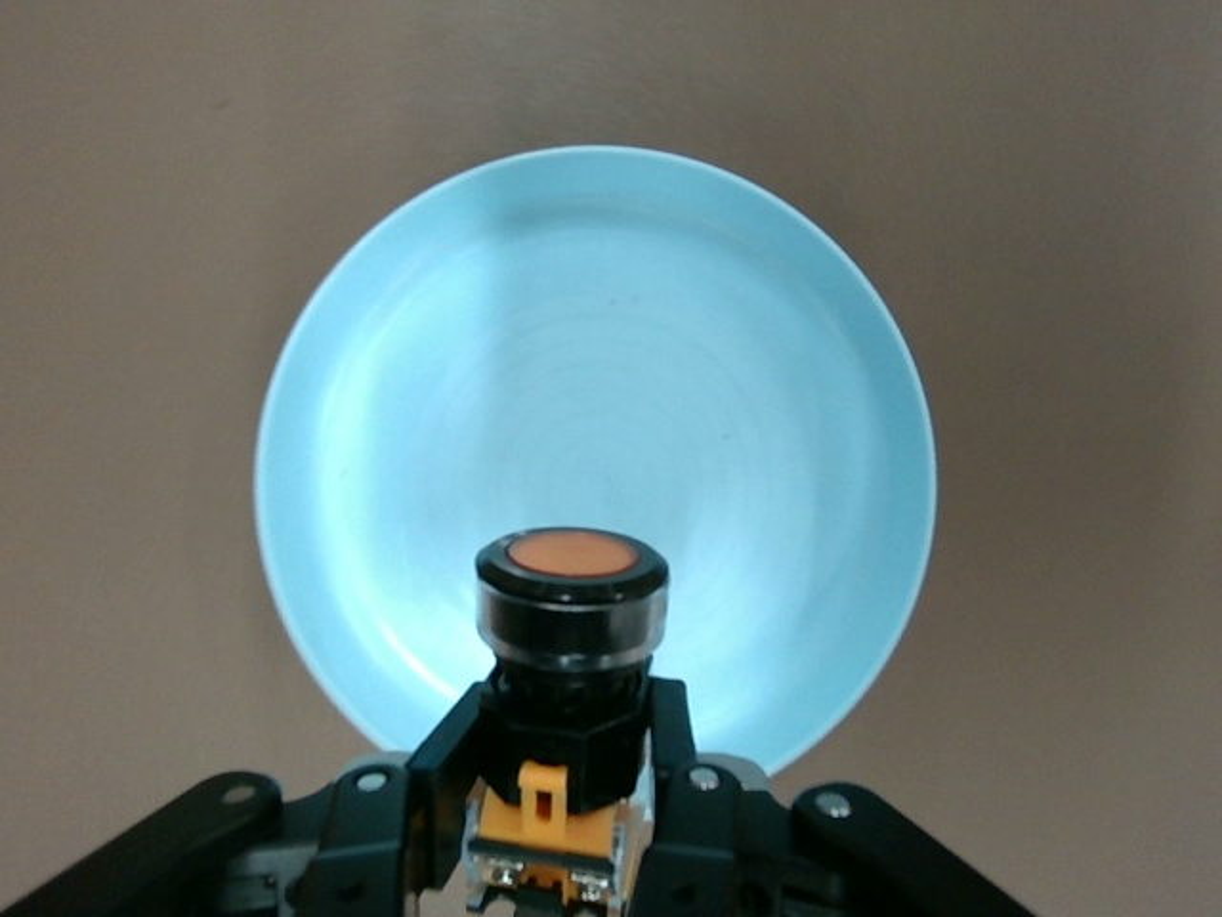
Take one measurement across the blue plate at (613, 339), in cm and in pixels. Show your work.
Physical size ~ 18.6 cm
Edges: (260, 432), (934, 474)
Size in the image = sqrt((934 - 260)**2 + (474 - 432)**2) = 675 px
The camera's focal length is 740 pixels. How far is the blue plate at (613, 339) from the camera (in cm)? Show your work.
Depth = focal length * physical size / size in the image = 740 * 18.6 / 675 = 20.4 cm
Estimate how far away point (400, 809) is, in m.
0.108
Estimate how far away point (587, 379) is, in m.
0.212
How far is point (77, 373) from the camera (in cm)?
21.3
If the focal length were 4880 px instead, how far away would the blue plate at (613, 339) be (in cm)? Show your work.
Depth = focal length * physical size / size in the image = 4880 * 18.6 / 675 = 134.5 cm
